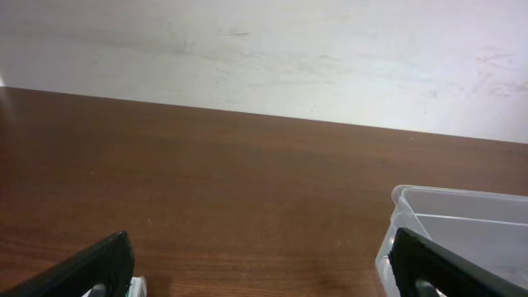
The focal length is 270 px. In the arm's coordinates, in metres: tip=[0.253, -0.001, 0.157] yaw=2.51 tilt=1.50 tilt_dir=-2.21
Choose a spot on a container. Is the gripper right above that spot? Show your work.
Container: at (473, 222)
Going straight down, the gripper lands: below the image
Gap right in the image ≈ 0.245 m
Gap up in the image ≈ 0.146 m
Image right, in the arm's axes = (cos(yaw), sin(yaw)) = (cos(2.51), sin(2.51)) = (-0.807, 0.590)
Image up, in the arm's axes = (-sin(yaw), cos(yaw)) = (-0.590, -0.807)
Move = gap right × image right + gap up × image up = 0.245 × (-0.807, 0.590) + 0.146 × (-0.590, -0.807) = (-0.284, 0.027) m
Target = tip + move = (0.253, -0.001) + (-0.284, 0.027) = (-0.031, 0.026) m
Length of the move = √((-0.284)² + 0.027²) = 0.285 m
Lined up (within 0.02 m)? 0.285 ≥ 0.02, so no
